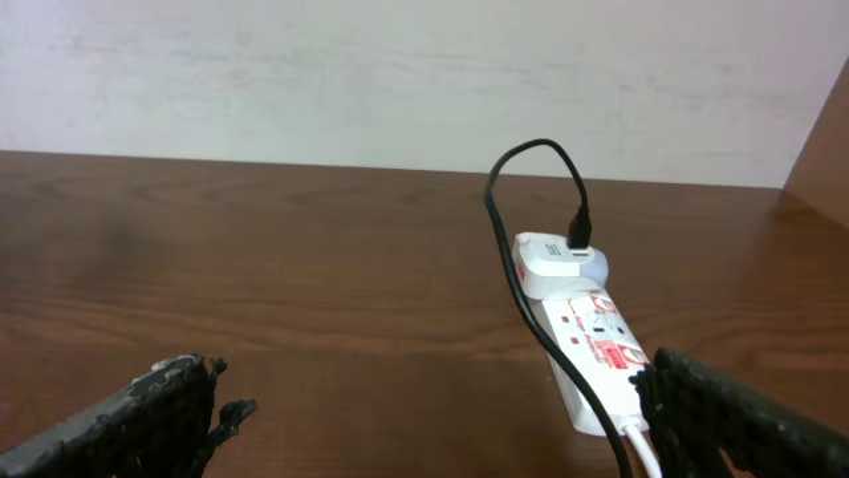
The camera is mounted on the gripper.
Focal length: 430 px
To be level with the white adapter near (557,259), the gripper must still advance 0.225 metres.
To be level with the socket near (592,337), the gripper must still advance 0.179 metres.
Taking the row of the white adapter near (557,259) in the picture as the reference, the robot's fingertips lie below it.
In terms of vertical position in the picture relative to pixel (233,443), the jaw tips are further up.
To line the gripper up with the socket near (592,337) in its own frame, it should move 0.122 metres to the right and 0.122 metres down.
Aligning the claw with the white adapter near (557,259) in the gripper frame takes 0.105 metres to the right and 0.083 metres down.
